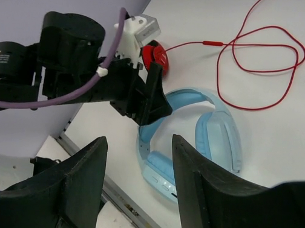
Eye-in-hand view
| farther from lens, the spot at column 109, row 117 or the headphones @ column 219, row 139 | the spot at column 109, row 117 |
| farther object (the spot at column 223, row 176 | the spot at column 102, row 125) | the spot at column 102, row 125 |
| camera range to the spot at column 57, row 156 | 28.1 inches |
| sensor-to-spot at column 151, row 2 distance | 31.5 inches |
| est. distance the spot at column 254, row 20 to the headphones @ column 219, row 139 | 12.4 inches |
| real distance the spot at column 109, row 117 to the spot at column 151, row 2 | 16.9 inches |
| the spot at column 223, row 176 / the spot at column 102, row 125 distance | 23.5 inches |
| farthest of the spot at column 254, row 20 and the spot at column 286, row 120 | the spot at column 254, row 20 |
